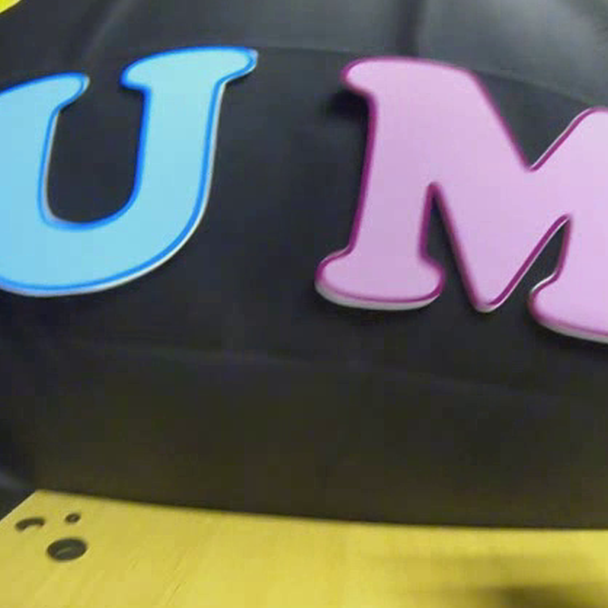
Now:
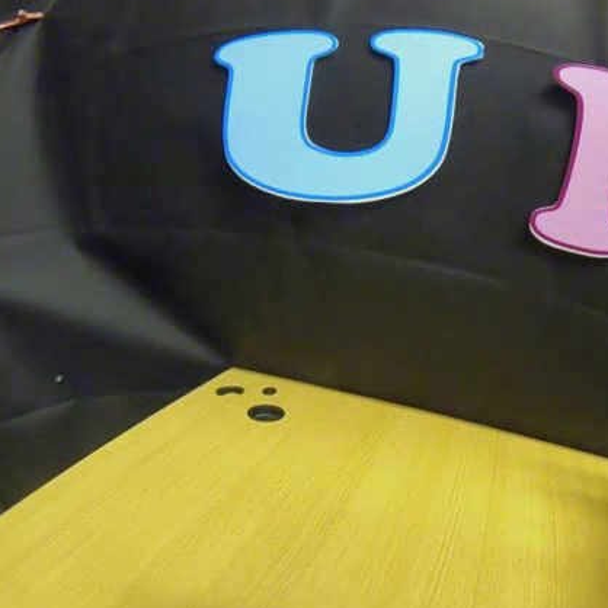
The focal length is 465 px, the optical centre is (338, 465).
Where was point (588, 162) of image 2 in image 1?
[386, 183]
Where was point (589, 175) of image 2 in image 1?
[388, 200]
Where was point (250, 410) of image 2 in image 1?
[51, 547]
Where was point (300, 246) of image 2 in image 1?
[58, 348]
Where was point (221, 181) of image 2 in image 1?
out of view
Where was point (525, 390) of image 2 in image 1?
[350, 477]
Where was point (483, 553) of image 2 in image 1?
out of view
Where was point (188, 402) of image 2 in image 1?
out of view
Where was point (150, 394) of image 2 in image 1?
out of view
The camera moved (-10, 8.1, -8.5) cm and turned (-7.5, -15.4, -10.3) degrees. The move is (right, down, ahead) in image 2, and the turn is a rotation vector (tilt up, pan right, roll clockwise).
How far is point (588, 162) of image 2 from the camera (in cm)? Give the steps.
Match in image 1: (386, 183)
Lens distortion: too large to triangulate
Depth by eye ≈ 36.9 cm
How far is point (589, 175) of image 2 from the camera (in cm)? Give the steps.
Match in image 1: (388, 200)
Lens distortion: too large to triangulate
Depth by eye ≈ 37.9 cm
